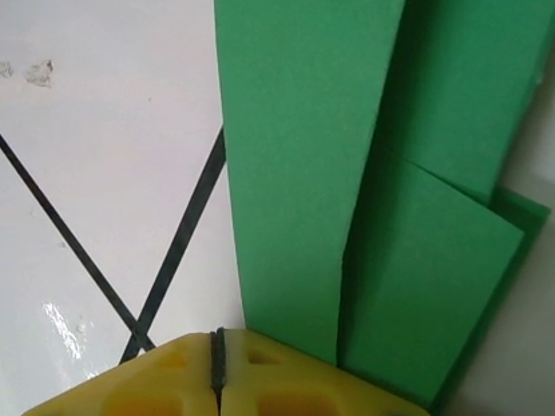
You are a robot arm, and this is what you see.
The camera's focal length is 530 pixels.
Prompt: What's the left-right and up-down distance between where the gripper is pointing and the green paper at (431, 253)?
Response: right by 2.6 cm, then up by 3.3 cm

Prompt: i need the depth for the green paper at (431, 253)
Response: about 6.6 cm

